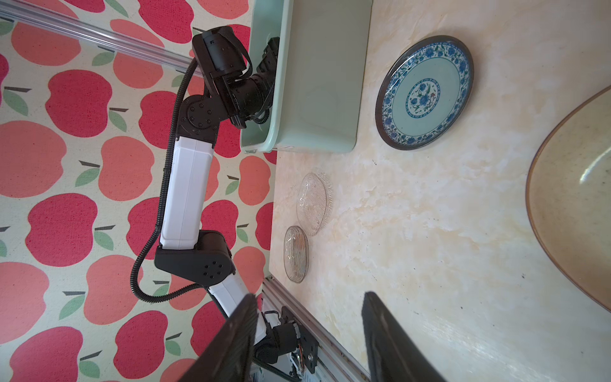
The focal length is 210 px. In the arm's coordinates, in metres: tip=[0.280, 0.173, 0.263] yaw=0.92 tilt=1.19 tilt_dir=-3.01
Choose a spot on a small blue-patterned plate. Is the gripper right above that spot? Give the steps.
Small blue-patterned plate: at (425, 90)
Where the gripper would land: (520, 266)
Offset right in the picture: about -0.061 m
Offset up in the picture: about 0.227 m
Picture right, in the arm's axes = (cos(yaw), sin(yaw)) = (cos(0.92), sin(0.92)) = (0.606, 0.796)
Picture up, in the arm's axes = (-sin(yaw), cos(yaw)) = (-0.796, 0.606)
Move = offset right * picture right + offset up * picture up = -0.061 * (0.606, 0.796) + 0.227 * (-0.796, 0.606) = (-0.218, 0.089) m
New position = tip + move = (0.280, 0.173) + (-0.218, 0.089) = (0.062, 0.262) m
Distance to move = sqrt((-0.218)^2 + 0.089^2) = 0.235 m
Lined up (within 0.02 m)? 0.235 >= 0.02, so no
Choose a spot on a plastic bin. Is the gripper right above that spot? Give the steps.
Plastic bin: at (321, 29)
Where the gripper would land: (520, 266)
Offset right in the picture: about -0.154 m
Offset up in the picture: about 0.356 m
Picture right, in the arm's axes = (cos(yaw), sin(yaw)) = (cos(0.92), sin(0.92)) = (0.606, 0.796)
Picture up, in the arm's axes = (-sin(yaw), cos(yaw)) = (-0.796, 0.606)
Move = offset right * picture right + offset up * picture up = -0.154 * (0.606, 0.796) + 0.356 * (-0.796, 0.606) = (-0.377, 0.093) m
New position = tip + move = (0.280, 0.173) + (-0.377, 0.093) = (-0.097, 0.266) m
Distance to move = sqrt((-0.377)^2 + 0.093^2) = 0.388 m
Lined up (within 0.02 m)? 0.388 >= 0.02, so no
